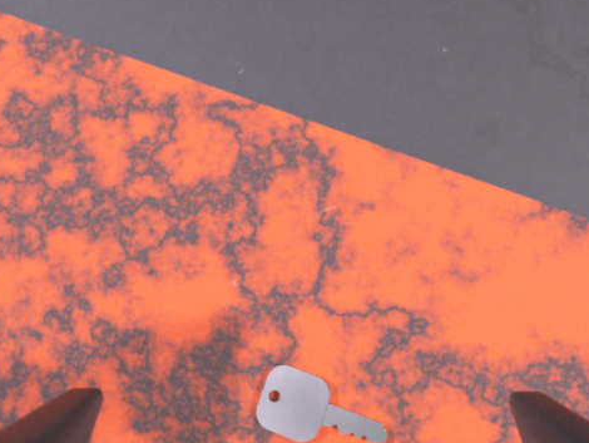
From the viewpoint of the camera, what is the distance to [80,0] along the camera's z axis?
0.24m

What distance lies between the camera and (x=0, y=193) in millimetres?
231

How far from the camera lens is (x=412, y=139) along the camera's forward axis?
208mm

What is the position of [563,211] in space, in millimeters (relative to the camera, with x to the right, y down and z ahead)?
(90, -3, 194)

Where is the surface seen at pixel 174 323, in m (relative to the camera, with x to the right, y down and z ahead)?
(-0.043, 0.036, 0.209)

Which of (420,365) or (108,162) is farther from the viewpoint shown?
(108,162)

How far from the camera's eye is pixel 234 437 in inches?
7.79

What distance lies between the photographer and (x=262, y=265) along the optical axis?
0.21m

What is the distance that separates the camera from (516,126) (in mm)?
203

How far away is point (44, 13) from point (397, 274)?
17.8 centimetres

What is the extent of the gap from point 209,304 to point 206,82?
0.278ft

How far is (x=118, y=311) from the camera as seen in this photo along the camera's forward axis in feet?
0.70

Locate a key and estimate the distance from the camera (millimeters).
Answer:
(308,408), 192 millimeters

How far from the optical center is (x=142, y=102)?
0.23 meters

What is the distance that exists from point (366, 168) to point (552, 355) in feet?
0.29

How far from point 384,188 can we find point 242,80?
0.225ft
